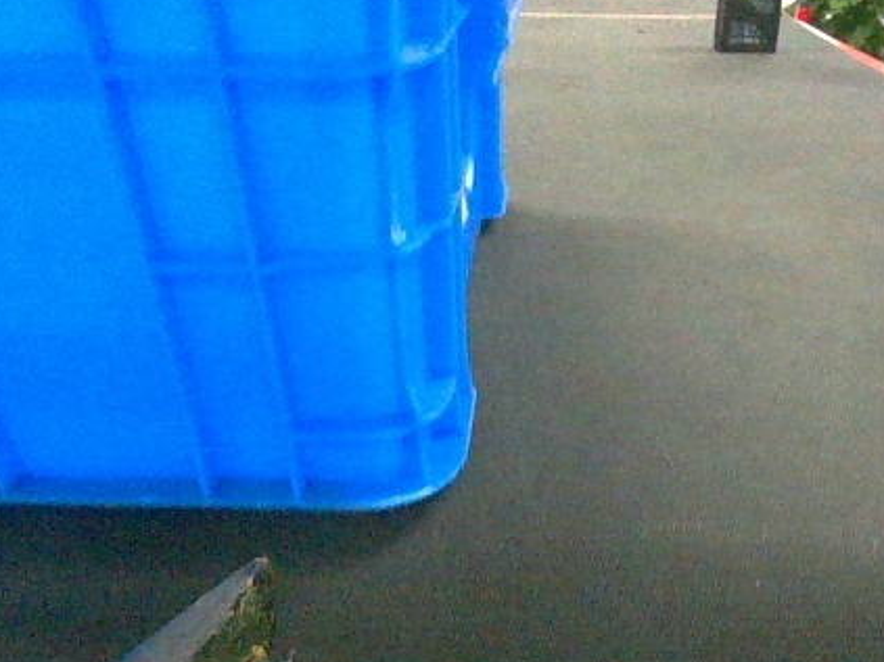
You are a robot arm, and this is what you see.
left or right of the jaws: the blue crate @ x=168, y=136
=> Left.
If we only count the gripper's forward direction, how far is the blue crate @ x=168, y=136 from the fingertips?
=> 13.5 centimetres along the approach axis.
